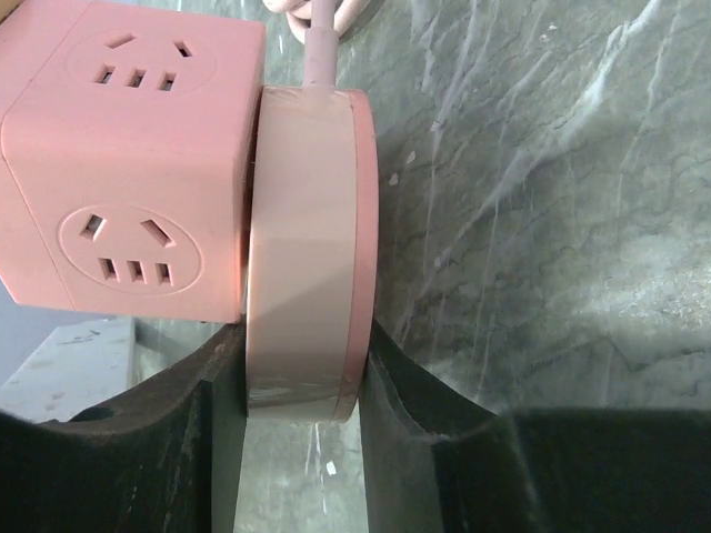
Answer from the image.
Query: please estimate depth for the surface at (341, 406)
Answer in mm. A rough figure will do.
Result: 124 mm
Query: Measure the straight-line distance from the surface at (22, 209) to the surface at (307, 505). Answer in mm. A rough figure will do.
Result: 176 mm
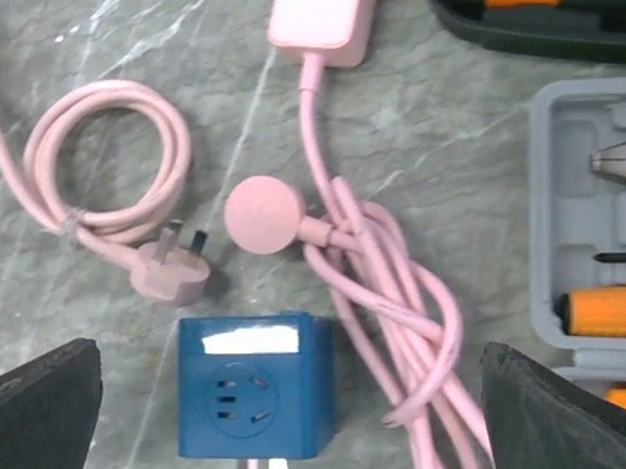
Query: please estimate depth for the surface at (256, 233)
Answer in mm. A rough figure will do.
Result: 300 mm
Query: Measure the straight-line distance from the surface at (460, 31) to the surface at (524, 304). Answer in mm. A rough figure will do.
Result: 131 mm
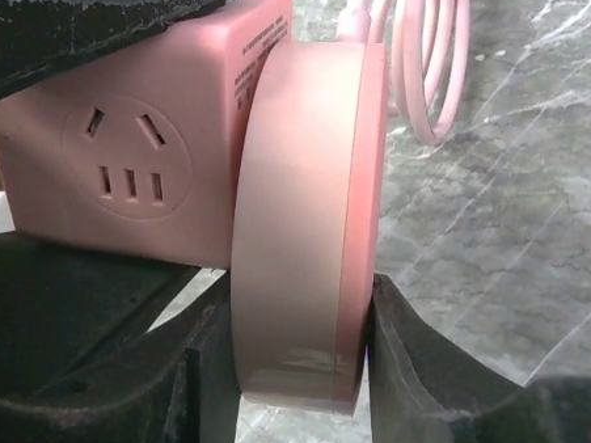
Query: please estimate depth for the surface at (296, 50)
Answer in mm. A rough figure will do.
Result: 124 mm
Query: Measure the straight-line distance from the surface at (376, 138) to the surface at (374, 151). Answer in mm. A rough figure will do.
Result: 3 mm
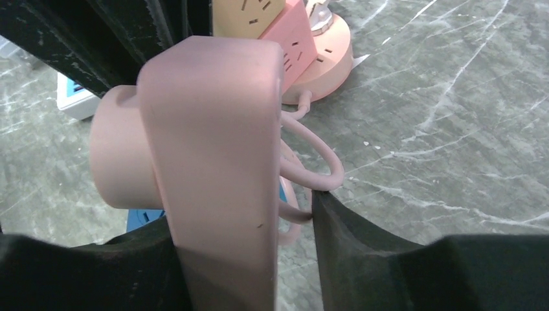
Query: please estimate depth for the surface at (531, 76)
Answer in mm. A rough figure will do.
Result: 244 mm
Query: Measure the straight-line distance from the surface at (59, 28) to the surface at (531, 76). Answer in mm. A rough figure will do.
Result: 329 mm
